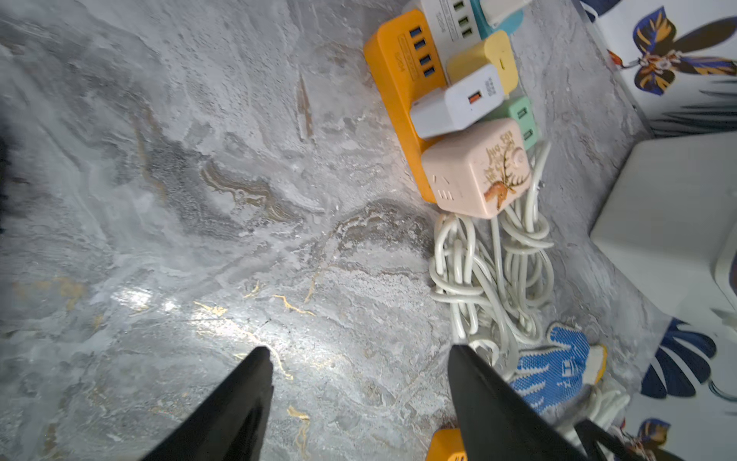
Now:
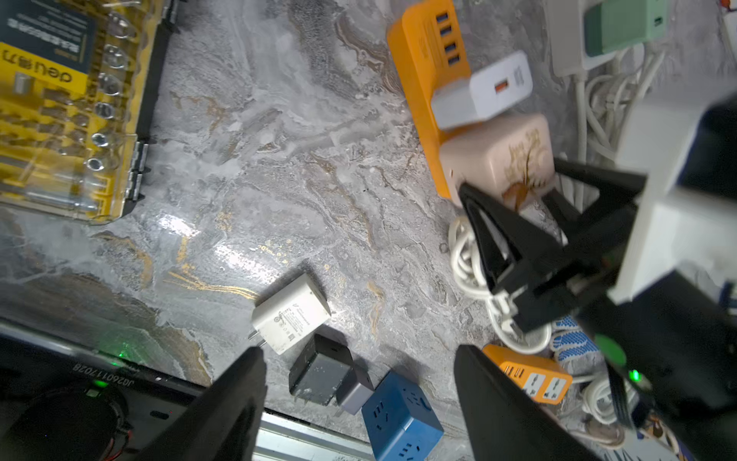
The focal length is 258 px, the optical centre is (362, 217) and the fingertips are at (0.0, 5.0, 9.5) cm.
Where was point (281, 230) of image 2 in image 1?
[173, 386]
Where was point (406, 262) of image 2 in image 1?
[329, 377]
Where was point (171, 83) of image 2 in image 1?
[10, 274]
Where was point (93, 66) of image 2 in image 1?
out of view
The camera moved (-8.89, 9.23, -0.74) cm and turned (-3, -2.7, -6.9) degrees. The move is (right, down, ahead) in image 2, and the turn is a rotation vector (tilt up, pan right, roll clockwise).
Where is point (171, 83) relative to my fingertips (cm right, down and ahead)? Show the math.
Match in image 1: (10, 274)
Lens distortion: small, but non-square pixels can throw off triangulation
Estimated depth ~ 19.3 cm
Right of the camera ~ -14.3 cm
Down from the camera ~ -9.4 cm
From the fingertips = (right, down, depth) - fingertips = (-14.3, -9.4, 19.3) - (0.0, 5.0, 9.5) = (-14.3, -14.4, 9.8) cm
Would the fingertips close on that exact spot? no
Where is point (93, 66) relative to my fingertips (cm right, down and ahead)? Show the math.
Match in image 1: out of view, so can't triangulate
Estimated depth ~ 15.1 cm
Right of the camera ~ -15.8 cm
Down from the camera ~ -8.3 cm
From the fingertips = (right, down, depth) - fingertips = (-15.8, -8.3, 15.1) - (0.0, 5.0, 9.5) = (-15.8, -13.3, 5.6) cm
Would the fingertips close on that exact spot? no
